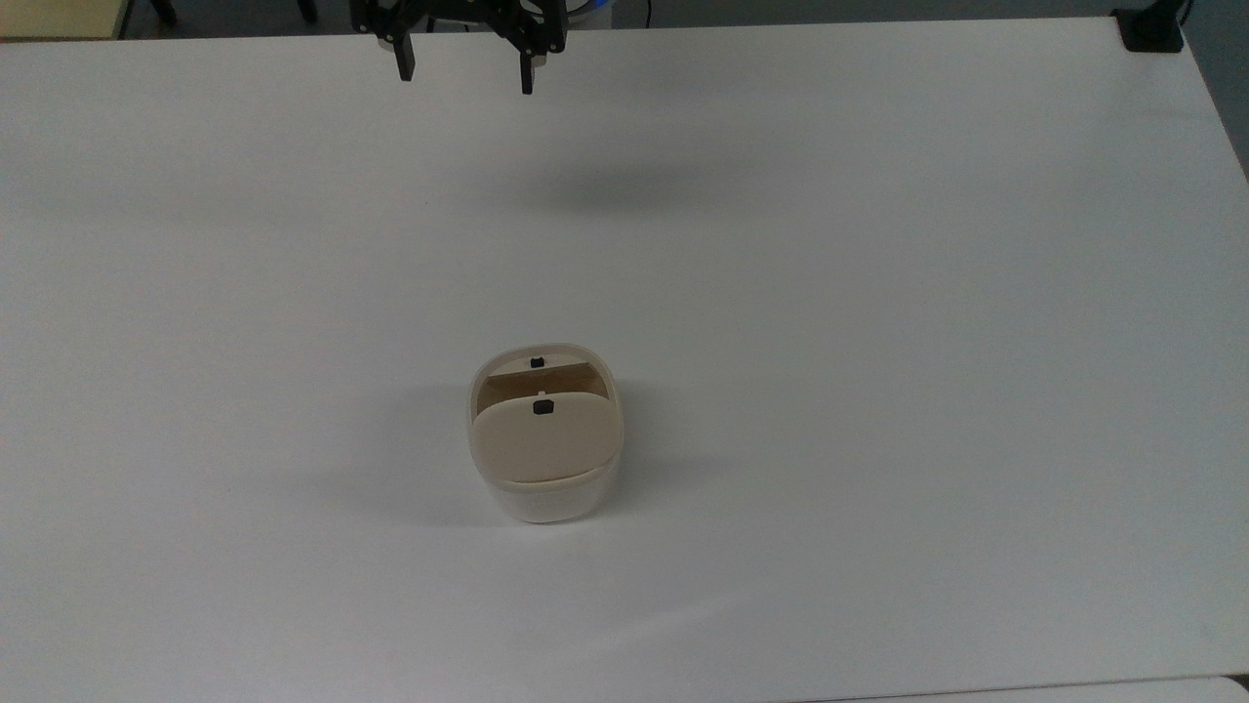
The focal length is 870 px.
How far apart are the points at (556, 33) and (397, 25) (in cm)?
11.4
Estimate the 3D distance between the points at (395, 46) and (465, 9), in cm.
6.8
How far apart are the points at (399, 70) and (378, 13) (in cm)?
4.5
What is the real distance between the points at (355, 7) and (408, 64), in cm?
6.2
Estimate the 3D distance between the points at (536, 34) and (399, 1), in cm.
10.0
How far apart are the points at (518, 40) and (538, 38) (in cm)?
1.4
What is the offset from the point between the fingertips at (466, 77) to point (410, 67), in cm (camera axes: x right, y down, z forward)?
-4.2, -0.5, -0.7
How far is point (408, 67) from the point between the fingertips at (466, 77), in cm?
4.4
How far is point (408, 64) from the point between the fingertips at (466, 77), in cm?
4.4
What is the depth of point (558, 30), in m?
0.62
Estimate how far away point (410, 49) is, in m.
0.66
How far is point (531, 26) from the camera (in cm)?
63.3
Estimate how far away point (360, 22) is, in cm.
61.9
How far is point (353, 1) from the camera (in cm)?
60.4
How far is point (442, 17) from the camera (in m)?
0.61
